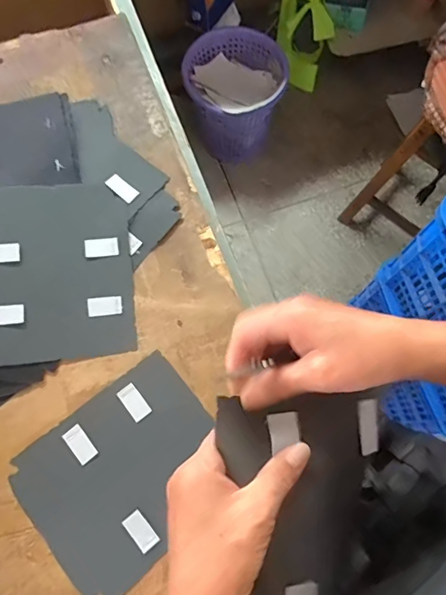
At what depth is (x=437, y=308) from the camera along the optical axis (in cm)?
84.6

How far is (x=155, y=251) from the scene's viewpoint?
1.743 feet

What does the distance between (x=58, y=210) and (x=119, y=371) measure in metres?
0.197

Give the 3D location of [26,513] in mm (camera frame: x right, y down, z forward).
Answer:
(-195, 216, 446)

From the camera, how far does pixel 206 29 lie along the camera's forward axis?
4.521 feet

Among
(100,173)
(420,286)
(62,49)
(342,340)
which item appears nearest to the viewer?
(342,340)

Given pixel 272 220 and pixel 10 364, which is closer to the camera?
pixel 10 364

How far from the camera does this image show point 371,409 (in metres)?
0.318

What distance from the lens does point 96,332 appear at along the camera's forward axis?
49.7 cm

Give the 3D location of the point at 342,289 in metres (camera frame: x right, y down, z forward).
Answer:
(0.377, -0.024, 1.410)

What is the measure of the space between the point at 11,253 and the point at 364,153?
1.330m

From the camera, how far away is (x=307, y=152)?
1.517m

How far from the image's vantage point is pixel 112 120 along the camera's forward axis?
0.587 m

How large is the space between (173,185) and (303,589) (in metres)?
0.444

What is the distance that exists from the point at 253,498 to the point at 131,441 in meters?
0.247

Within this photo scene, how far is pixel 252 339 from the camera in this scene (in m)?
0.282

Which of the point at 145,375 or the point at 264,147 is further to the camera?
the point at 264,147

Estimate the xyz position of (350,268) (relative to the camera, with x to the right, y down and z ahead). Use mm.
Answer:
(406, -91, 1429)

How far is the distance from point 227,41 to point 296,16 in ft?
0.881

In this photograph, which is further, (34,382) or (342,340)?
(34,382)

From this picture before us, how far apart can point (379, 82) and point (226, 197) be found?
2.292 feet

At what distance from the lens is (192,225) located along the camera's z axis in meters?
0.541

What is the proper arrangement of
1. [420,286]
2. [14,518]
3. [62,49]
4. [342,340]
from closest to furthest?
[342,340] < [14,518] < [62,49] < [420,286]
